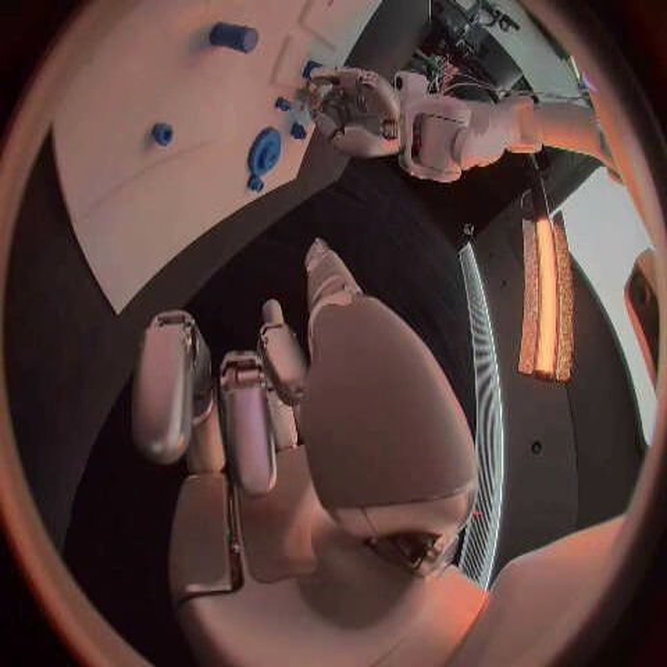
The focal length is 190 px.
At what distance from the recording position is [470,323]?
164.0 cm

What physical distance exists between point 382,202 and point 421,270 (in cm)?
62.8

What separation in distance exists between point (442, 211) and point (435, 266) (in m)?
1.123

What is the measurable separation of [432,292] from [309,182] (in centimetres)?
134.8

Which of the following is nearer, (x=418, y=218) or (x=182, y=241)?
(x=182, y=241)

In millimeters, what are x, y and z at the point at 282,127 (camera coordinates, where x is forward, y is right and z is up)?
(209, -67, 246)

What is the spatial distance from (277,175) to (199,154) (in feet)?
0.629

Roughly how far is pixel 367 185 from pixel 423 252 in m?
0.731

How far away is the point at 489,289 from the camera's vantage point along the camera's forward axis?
64.19 inches

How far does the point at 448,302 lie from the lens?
1.532 metres

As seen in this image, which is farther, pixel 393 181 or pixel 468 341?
pixel 393 181

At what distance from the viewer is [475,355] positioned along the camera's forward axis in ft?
4.643

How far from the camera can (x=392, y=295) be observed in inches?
45.06

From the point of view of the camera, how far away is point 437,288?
58.94 inches

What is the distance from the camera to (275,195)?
35.0cm

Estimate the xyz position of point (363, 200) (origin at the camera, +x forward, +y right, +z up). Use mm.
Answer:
(1385, 291, 881)

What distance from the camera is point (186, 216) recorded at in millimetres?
165

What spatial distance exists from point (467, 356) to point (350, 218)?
1.375 meters

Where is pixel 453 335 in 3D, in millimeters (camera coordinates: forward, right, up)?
(1391, 1067, -8)

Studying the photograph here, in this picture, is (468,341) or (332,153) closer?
(332,153)

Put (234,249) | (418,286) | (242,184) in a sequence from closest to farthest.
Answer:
(242,184) → (234,249) → (418,286)

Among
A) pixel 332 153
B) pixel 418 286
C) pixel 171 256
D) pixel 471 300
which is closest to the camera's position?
pixel 171 256

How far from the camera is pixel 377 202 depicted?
1500 millimetres
